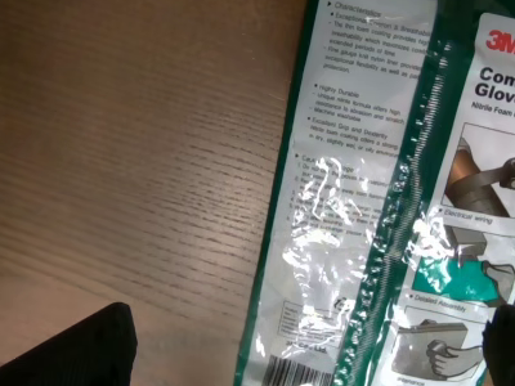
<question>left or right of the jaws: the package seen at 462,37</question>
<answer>Right</answer>
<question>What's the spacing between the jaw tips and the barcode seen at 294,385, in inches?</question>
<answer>Around 6.1 in</answer>
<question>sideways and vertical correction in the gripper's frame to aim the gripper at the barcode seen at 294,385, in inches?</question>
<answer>Left: 0.3 in / down: 5.1 in</answer>
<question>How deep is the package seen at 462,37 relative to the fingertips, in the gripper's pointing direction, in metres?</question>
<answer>Around 0.115 m</answer>
